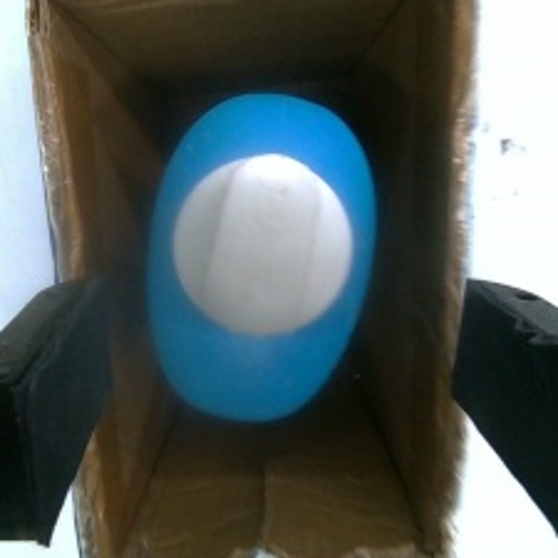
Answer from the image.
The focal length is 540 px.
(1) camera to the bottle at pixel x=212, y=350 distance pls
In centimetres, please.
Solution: 12.6
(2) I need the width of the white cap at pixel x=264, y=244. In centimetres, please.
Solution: 3.2
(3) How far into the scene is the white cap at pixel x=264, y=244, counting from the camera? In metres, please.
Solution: 0.092
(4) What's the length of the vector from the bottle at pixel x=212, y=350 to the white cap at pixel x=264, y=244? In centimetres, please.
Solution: 4.2
